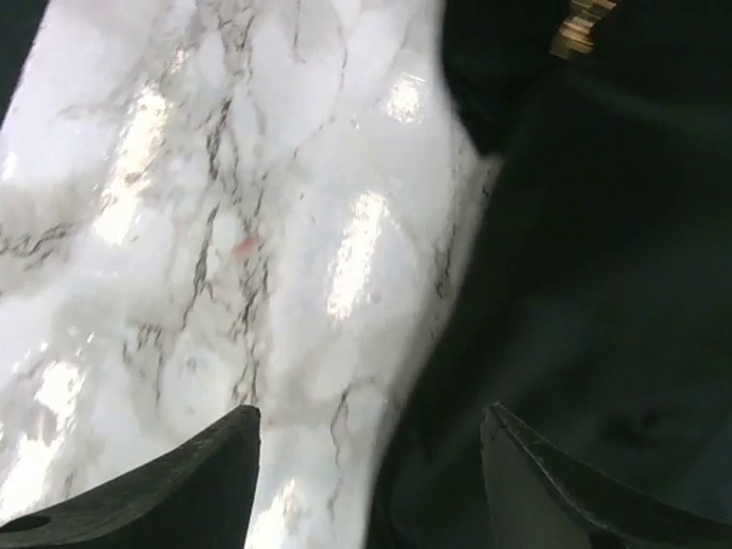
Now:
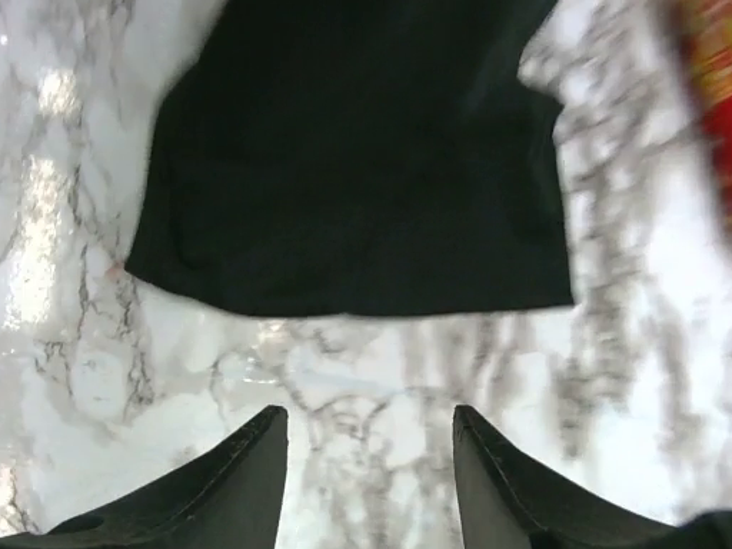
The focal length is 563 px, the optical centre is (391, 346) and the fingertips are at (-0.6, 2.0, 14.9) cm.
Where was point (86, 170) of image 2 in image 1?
[237, 108]
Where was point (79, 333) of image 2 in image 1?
[184, 321]
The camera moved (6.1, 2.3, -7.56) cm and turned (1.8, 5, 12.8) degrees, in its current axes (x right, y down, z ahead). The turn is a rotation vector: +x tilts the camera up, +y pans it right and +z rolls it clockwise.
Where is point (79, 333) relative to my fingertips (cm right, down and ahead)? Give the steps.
In image 1: (184, 321)
Lens distortion: small
Without the rotation = (184, 321) rotated by (-1.8, -5, -12.8) degrees = (128, 392)
Parallax in y = 392 − 333 = 59 px
Pixels from centre = 392 − 346 = 46 px
Depth = (focal length × move down − pixels from centre × move ahead) ÷ parallax = (563 × 2.3 − 46 × (-7.56)) ÷ 59 = (1294.9 − (-347.76)) ÷ 59 = 1642.66 ÷ 59 = 27.8 cm
Right of the camera ≈ -15.6 cm
Down from the camera ≈ -0.6 cm
Offset = (right, down, depth) − fingertips = (-15.6, -0.6, 27.8) − (-0.6, 2.0, 14.9) = (-15.0, -2.6, 12.9) cm
Between the fingers? no
